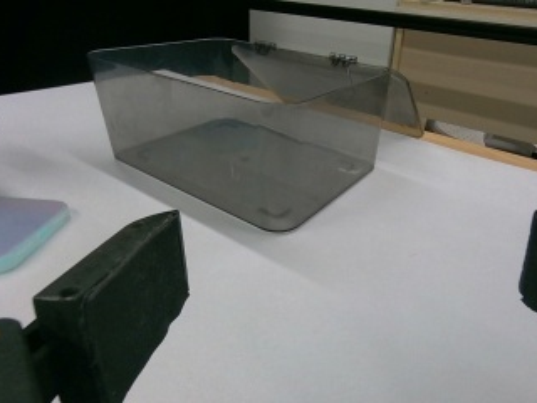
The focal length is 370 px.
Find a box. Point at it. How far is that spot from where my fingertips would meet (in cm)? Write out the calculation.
Where the fingertips would meet: at (348, 222), depth ≈ 11.2 cm
Box: at (242, 120), depth ≈ 23.8 cm
Ahead = object depth - fingertip depth = 23.8 - 11.2 = 12.6 cm
Right of the fingertips ≈ -5.9 cm
Down from the fingertips ≈ -5.9 cm
Straight-line distance = √(ahead² + right² + down²) = √(12.6² + (-5.9)² + (-5.9)²) = 15.1 cm
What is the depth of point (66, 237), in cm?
25.4
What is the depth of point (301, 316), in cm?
20.8
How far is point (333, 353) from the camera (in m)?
0.188
